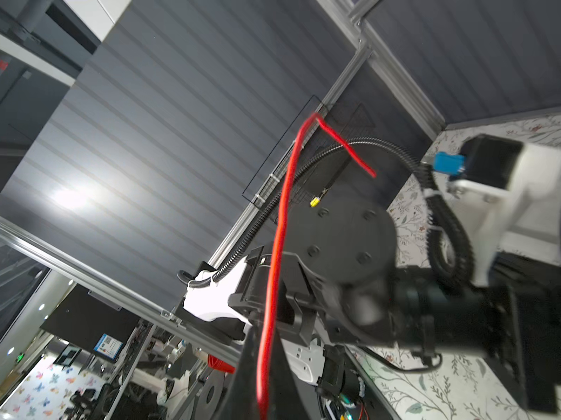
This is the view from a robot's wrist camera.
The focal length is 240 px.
In the depth comparison of the point at column 419, row 273 and the point at column 368, row 191, the closer one is the point at column 419, row 273.
The point at column 343, row 92 and the point at column 85, row 228 differ in depth, and the closer of them is the point at column 85, row 228.
The camera is separated from the point at column 519, row 362 by 14 cm.
Straight-line distance, the point at column 339, row 403 to the point at column 419, row 273: 51 cm.
The z-distance from the camera to the point at column 339, row 403 is 54 cm.
